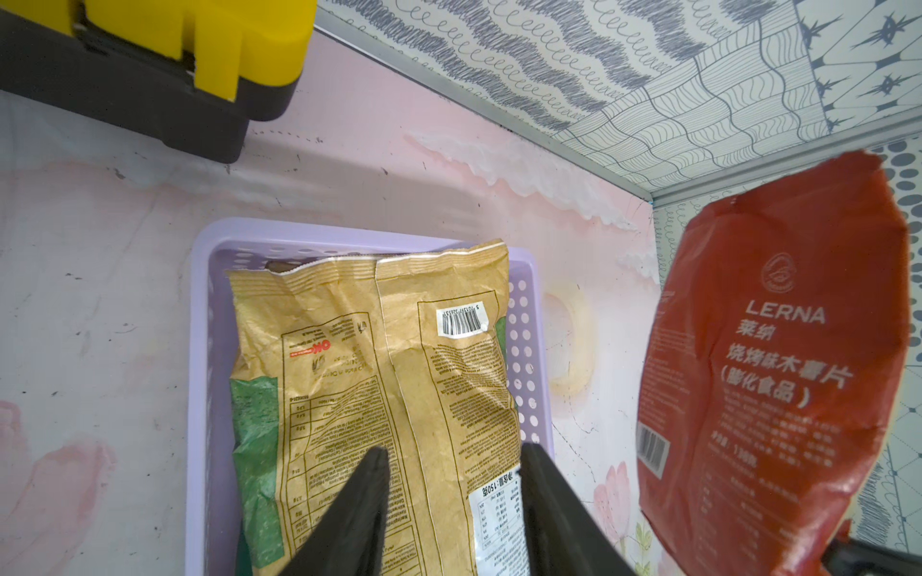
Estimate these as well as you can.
### tcp to the tan bag located at (443, 293) along the approach axis, how far
(A) 155 millimeters (B) 86 millimeters
A

### In the left-right direction, how far is the tan bag located at (443, 293) from the fingers (millimetres)? A rough figure will do.
9 millimeters to the left.

